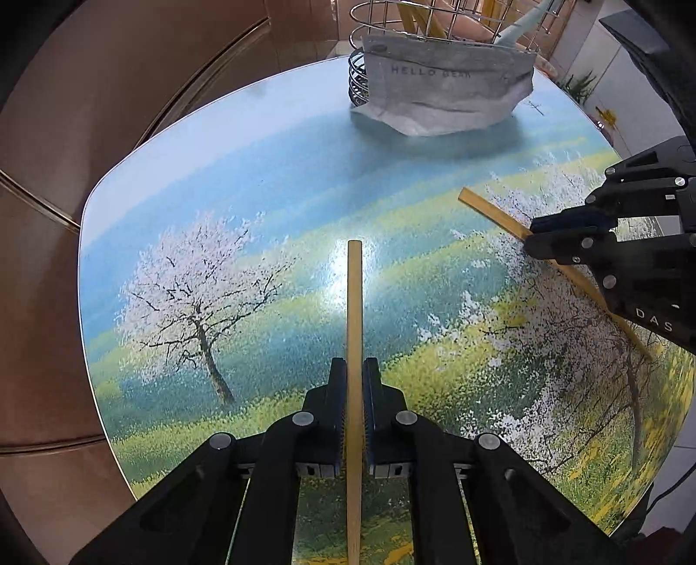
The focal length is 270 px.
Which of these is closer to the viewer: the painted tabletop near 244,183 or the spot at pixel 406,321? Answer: spot at pixel 406,321
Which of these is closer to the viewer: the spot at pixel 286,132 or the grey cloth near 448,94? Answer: grey cloth near 448,94
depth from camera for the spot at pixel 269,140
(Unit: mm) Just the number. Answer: 160
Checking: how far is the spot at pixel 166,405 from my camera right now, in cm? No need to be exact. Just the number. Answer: 12
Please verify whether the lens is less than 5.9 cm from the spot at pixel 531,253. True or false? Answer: False.
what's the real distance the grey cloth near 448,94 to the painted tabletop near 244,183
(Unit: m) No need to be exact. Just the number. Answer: 0.14
